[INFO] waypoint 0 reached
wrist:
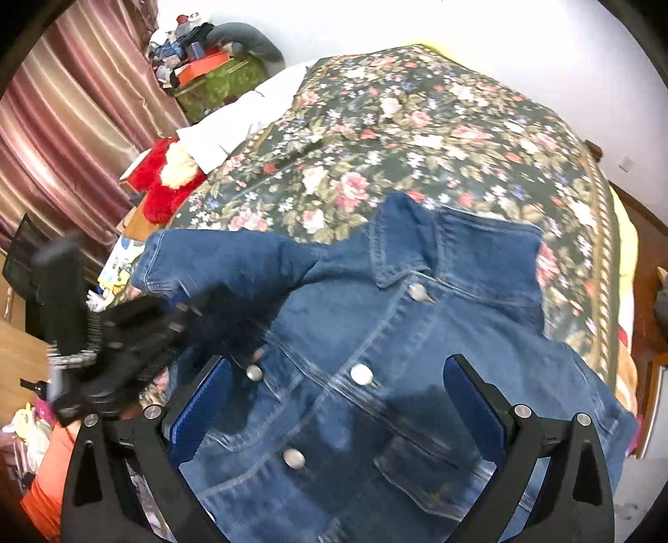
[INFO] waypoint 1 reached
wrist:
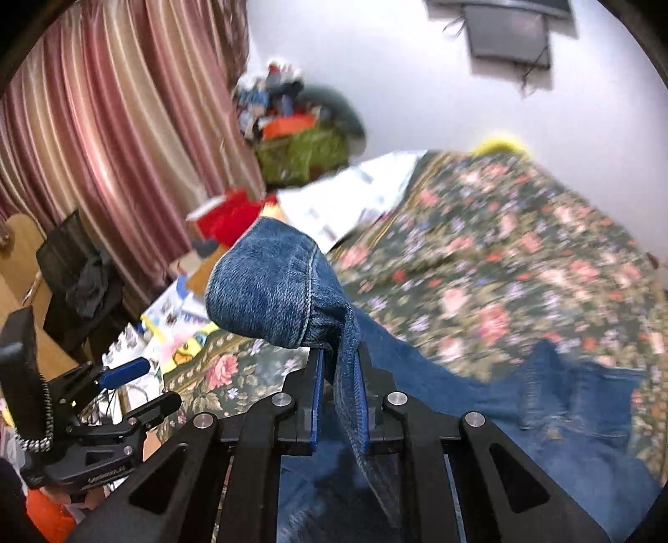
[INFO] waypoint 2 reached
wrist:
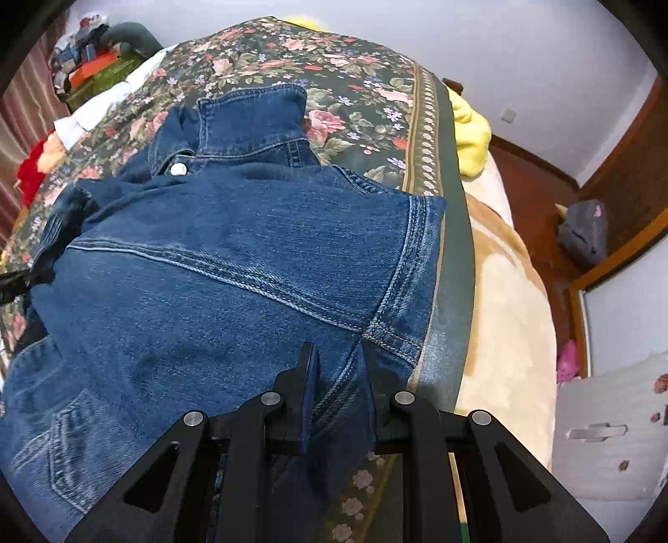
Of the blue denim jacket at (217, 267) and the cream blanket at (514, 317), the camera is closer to the blue denim jacket.
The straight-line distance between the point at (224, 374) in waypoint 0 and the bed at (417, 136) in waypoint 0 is 41cm.
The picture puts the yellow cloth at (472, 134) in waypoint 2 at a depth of 29cm.
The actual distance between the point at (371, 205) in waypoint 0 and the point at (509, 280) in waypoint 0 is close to 20cm.
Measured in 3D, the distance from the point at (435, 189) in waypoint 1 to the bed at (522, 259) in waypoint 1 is 26cm.
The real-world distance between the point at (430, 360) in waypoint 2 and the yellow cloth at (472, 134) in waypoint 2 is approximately 34cm.
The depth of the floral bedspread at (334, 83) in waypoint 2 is 28cm.
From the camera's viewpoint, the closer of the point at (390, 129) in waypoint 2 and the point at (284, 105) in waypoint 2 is the point at (284, 105) in waypoint 2.
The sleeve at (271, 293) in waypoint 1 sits 12cm from the camera.
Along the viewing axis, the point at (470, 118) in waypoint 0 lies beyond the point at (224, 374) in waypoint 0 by 29cm.
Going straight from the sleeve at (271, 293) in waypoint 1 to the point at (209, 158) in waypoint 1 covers 172cm.
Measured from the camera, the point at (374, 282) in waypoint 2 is 12cm away.
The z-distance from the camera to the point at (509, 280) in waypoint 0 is 21cm.
